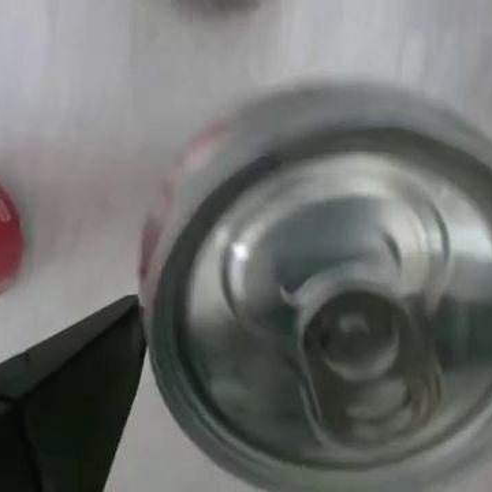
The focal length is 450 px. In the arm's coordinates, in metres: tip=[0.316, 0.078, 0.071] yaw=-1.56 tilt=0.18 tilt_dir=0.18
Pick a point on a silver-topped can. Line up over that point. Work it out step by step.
Silver-topped can: at (354, 279)
Going straight down, the gripper lands at: (297, 321)
Gap right in the picture ≈ 0.006 m
Gap up in the picture ≈ 0.020 m
Picture right, in the arm's axes = (cos(yaw), sin(yaw)) = (cos(-1.56), sin(-1.56)) = (0.011, -1.000)
Picture up, in the arm's axes = (-sin(yaw), cos(yaw)) = (1.000, 0.011)
Move = gap right × picture right + gap up × picture up = 0.006 × (0.011, -1.000) + 0.020 × (1.000, 0.011) = (0.020, -0.006) m
Goal = tip + move = (0.316, 0.078) + (0.020, -0.006) = (0.336, 0.072) m
Distance to move = √(0.020² + (-0.006)²) = 0.021 m
Lined up already (within 0.02 m)? 0.021 ≥ 0.02, so no
